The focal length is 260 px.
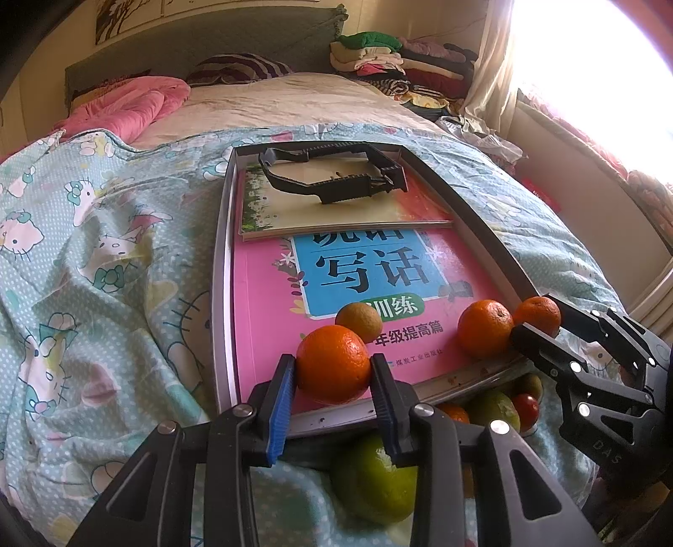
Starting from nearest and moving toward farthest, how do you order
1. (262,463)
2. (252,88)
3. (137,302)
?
(262,463) → (137,302) → (252,88)

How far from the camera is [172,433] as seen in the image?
6.1cm

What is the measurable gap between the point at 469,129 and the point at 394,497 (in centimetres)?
175.1

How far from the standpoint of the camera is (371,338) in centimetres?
14.6

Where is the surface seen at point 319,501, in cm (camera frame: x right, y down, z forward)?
(-0.6, 9.1, 8.6)

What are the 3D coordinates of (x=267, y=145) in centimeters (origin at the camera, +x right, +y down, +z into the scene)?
(-8.0, -17.9, 26.8)

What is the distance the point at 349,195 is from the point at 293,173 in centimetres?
8.1

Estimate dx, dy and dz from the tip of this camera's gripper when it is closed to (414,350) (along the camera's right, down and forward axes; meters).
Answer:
(0.052, 0.001, 0.026)

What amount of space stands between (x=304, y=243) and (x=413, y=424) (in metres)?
0.163

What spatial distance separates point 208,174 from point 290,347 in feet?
0.804

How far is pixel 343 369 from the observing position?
105 millimetres

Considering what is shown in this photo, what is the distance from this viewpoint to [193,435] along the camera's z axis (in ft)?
0.220

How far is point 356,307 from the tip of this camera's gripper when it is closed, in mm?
34

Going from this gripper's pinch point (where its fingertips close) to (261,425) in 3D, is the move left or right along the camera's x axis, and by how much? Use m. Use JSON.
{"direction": "left", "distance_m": 0.023}

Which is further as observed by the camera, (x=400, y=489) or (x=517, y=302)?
(x=517, y=302)

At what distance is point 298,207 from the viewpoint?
0.727 feet

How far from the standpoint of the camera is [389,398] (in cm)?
8.5

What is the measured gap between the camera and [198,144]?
328 mm

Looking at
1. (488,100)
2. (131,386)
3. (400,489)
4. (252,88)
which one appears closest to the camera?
(400,489)

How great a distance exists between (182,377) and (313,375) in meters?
0.074

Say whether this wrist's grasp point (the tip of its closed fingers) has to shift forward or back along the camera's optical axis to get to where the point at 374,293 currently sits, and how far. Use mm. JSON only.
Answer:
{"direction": "forward", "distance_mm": 51}

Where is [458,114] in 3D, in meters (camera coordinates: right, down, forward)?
(0.841, -1.214, 1.279)

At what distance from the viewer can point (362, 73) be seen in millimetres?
1130

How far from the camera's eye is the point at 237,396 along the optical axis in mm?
127

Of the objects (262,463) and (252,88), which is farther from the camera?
(252,88)

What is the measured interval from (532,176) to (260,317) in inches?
70.88
